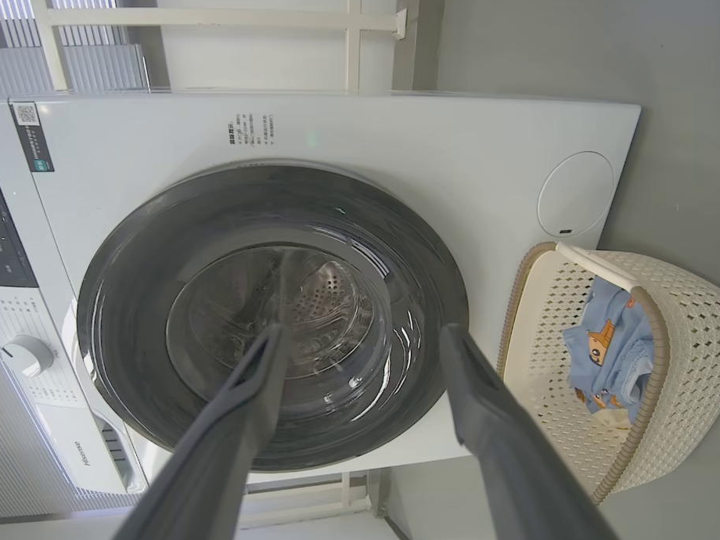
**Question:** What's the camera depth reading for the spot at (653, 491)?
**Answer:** 18.7 in.

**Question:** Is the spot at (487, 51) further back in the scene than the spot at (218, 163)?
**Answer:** yes

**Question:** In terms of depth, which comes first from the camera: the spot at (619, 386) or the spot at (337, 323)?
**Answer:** The spot at (619, 386) is the nearer one.

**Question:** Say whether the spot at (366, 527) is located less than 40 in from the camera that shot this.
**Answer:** no

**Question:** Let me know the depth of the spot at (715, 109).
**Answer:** It's roughly 15.1 in from the lens.

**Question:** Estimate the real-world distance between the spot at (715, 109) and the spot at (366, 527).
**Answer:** Approximately 71.2 in.

